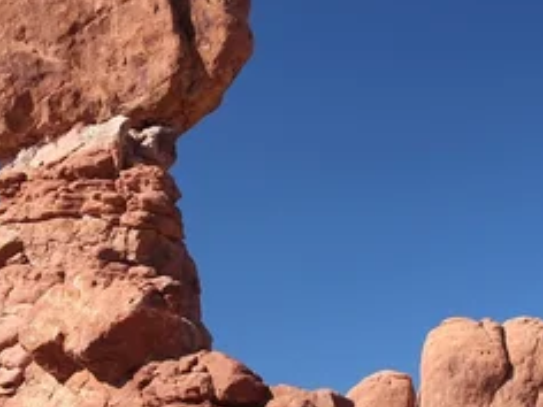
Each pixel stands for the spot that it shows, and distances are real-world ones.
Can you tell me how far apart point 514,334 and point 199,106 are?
853 cm

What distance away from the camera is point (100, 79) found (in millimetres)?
20851

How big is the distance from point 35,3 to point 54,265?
21.5ft

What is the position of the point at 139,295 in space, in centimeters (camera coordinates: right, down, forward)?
(-214, 148, 1587)

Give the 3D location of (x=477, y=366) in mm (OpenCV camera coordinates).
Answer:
(4381, 3514, 21824)

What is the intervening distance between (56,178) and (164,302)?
16.0 feet

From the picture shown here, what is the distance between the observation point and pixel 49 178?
19870 mm

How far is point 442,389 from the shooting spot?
21791 millimetres

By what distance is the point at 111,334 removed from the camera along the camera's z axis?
15578mm

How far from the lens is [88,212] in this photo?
18995mm

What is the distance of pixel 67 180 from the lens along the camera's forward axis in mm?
19771

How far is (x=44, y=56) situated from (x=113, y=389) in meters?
8.80

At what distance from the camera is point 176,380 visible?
48.7 feet

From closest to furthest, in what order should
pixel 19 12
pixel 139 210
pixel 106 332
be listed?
pixel 106 332 < pixel 139 210 < pixel 19 12

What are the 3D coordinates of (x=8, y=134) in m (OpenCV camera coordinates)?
(-5.74, -1.52, 21.20)

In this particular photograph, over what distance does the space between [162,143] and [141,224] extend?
2.59 metres

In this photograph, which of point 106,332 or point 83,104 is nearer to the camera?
point 106,332

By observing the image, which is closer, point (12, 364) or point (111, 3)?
point (12, 364)

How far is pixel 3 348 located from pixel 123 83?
239 inches

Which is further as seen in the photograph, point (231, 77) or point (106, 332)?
point (231, 77)

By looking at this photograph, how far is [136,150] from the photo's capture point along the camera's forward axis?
2019cm

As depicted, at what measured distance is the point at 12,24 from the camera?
21991mm

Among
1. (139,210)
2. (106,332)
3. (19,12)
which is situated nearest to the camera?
(106,332)
